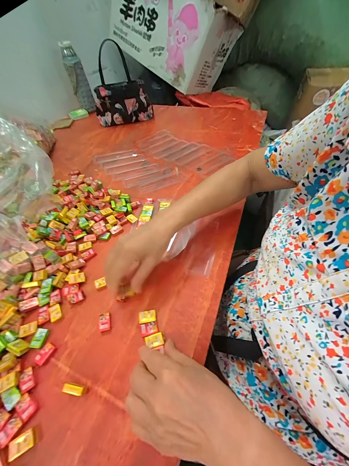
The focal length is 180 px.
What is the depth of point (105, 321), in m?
0.277
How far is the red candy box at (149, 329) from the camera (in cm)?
27.1
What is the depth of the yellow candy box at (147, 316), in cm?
28.2
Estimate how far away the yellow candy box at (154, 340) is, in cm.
26.1
